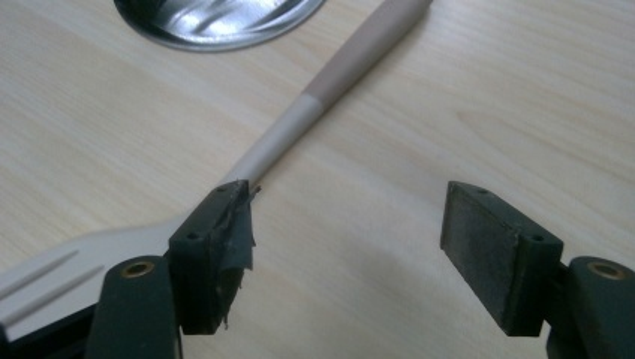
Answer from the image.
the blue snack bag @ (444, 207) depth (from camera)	Blue snack bag not found
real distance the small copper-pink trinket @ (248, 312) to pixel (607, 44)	Not in this picture
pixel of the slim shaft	(315, 96)
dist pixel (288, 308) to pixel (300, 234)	0.03 m
